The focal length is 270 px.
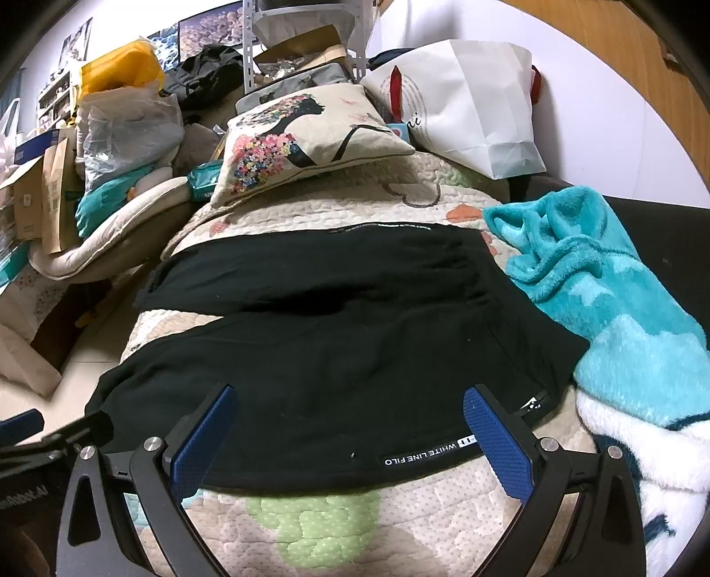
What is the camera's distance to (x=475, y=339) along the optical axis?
0.24m

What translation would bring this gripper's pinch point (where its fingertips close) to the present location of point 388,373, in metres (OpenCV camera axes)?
(0.031, 0.020, 0.094)

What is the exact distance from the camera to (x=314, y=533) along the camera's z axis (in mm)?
132

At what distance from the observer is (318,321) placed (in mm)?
276

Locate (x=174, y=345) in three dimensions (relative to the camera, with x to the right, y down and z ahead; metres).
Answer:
(-0.187, 0.043, 0.244)

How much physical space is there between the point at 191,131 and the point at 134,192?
0.33 meters

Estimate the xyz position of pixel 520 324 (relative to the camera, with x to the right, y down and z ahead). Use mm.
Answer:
(171, 20, 238)

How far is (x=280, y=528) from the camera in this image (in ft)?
0.44

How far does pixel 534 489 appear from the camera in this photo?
4.7cm

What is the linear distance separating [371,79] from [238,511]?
0.82 meters

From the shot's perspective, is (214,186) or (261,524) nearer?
(261,524)

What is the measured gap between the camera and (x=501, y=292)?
0.28 m

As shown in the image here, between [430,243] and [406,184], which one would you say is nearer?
[430,243]

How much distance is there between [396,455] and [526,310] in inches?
7.80

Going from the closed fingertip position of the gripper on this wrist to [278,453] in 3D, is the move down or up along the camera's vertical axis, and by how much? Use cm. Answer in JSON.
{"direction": "down", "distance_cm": 7.1}

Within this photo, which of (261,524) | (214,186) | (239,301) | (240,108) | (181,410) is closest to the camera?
(261,524)

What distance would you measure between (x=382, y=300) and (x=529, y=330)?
15.7cm

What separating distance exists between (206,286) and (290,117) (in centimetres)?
36.4

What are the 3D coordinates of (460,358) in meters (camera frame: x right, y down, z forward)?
(0.097, 0.047, 0.226)

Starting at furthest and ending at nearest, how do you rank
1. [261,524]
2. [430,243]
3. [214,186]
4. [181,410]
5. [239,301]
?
1. [214,186]
2. [430,243]
3. [239,301]
4. [181,410]
5. [261,524]

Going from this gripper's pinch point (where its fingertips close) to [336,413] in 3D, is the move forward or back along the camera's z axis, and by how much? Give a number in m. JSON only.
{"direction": "forward", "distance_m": 0.068}

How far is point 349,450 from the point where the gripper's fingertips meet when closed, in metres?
0.08

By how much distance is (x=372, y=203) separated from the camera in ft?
1.57

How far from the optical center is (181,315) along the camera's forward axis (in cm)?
29.6

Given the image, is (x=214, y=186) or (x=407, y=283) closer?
(x=407, y=283)

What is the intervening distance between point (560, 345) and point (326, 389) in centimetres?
22.1

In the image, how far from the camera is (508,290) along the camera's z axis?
0.27 metres
